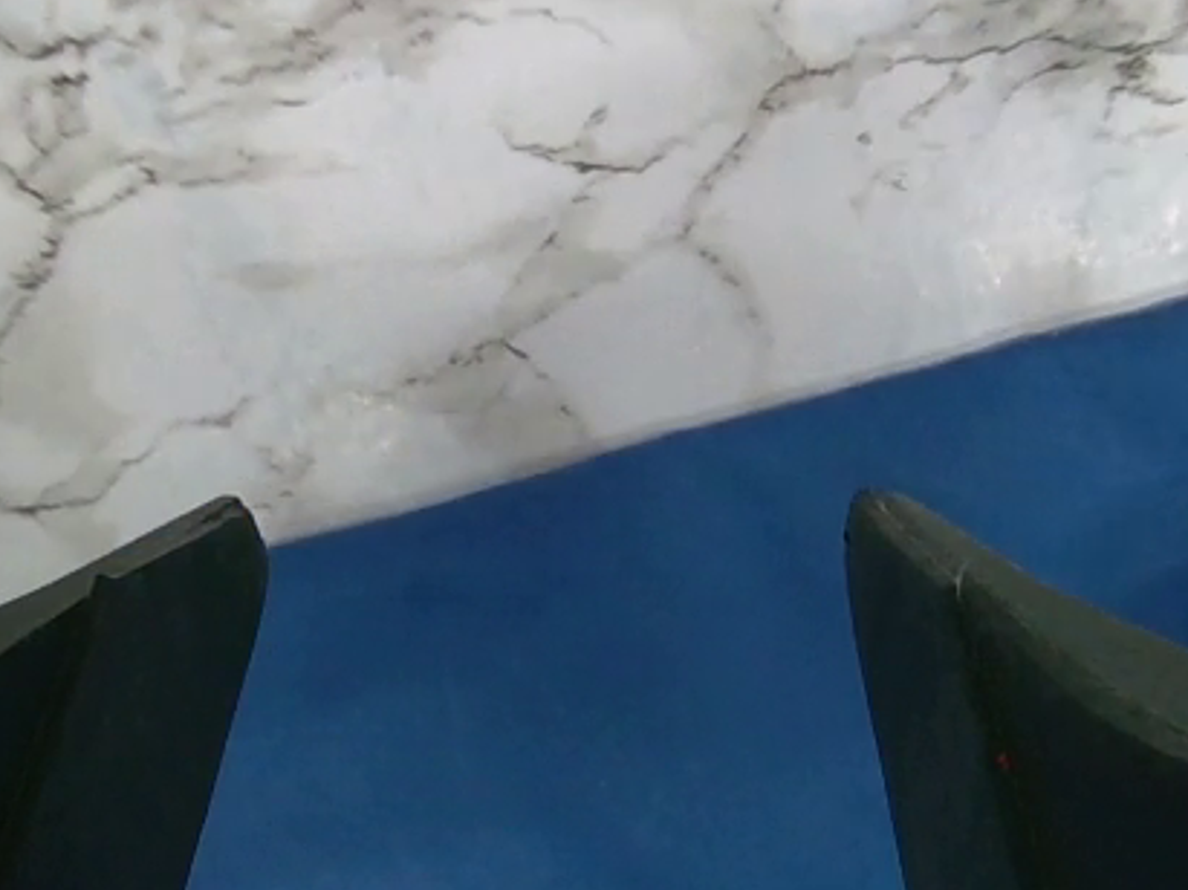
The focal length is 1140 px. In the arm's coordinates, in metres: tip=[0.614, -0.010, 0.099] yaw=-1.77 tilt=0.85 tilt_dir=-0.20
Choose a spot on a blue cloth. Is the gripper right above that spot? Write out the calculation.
Blue cloth: pixel (553, 796)
Spot straight below the gripper: (569, 464)
Gap right in the picture ≈ -0.005 m
Gap up in the picture ≈ -0.067 m
Picture right, in the arm's axes = (cos(yaw), sin(yaw)) = (cos(-1.77), sin(-1.77)) = (-0.198, -0.980)
Picture up, in the arm's axes = (-sin(yaw), cos(yaw)) = (0.980, -0.198)
Move = gap right × picture right + gap up × picture up = -0.005 × (-0.198, -0.980) + (-0.067) × (0.980, -0.198) = (-0.065, 0.018) m
New position = tip + move = (0.614, -0.010) + (-0.065, 0.018) = (0.549, 0.008) m
Length of the move = √((-0.065)² + 0.018²) = 0.067 m
Lined up (within 0.02 m)? 0.067 ≥ 0.02, so no
